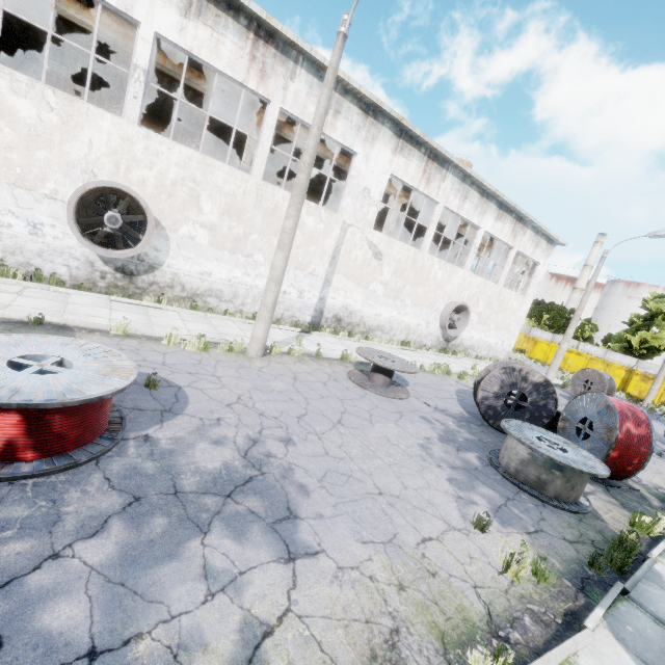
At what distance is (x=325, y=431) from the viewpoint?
655 cm

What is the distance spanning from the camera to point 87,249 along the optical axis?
1045cm

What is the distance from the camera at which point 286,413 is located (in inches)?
268

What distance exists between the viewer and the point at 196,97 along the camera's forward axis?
19312 millimetres

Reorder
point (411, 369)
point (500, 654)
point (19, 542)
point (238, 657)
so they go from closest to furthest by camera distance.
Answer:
1. point (238, 657)
2. point (19, 542)
3. point (500, 654)
4. point (411, 369)

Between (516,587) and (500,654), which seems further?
(516,587)

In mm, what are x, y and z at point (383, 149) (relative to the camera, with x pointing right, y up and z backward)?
(2291, 8170, -14812)

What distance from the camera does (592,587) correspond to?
4.56 meters

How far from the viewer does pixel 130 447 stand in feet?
14.6

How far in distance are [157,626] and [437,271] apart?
749 inches

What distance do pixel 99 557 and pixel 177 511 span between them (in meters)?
0.81

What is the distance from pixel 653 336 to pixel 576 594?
4501 cm

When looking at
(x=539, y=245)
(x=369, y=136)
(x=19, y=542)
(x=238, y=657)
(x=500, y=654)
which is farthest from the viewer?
(x=539, y=245)

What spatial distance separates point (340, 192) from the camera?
31.1 metres

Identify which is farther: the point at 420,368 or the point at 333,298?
the point at 333,298

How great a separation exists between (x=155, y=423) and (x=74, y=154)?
923 cm

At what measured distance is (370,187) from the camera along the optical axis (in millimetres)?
15070

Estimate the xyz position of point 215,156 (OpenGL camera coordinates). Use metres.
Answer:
(-8.74, 13.17, -24.86)

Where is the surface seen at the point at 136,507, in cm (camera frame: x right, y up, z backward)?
(-211, -189, -359)

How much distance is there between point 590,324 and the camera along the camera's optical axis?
49562 mm

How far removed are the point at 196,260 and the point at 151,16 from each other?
6.96 meters

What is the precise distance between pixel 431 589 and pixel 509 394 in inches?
315

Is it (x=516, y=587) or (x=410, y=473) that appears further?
(x=410, y=473)
